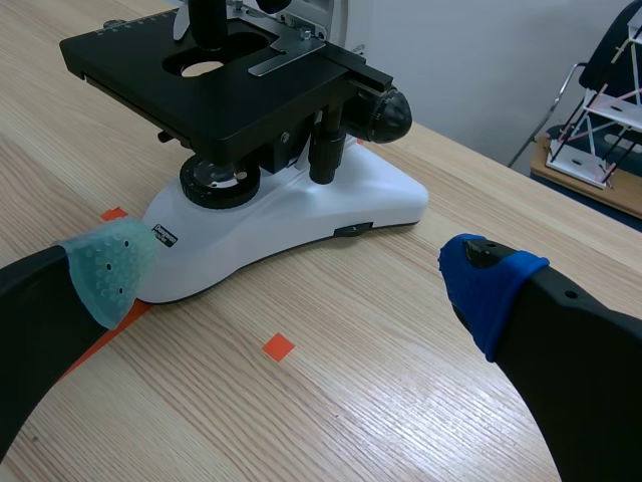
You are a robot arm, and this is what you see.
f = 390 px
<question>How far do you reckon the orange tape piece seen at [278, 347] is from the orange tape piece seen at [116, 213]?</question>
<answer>0.215 metres</answer>
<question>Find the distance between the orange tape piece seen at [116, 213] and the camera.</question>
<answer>0.389 metres</answer>
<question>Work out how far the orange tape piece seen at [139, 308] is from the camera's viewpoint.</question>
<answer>0.326 metres</answer>
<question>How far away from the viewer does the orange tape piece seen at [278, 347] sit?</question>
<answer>0.323 metres</answer>
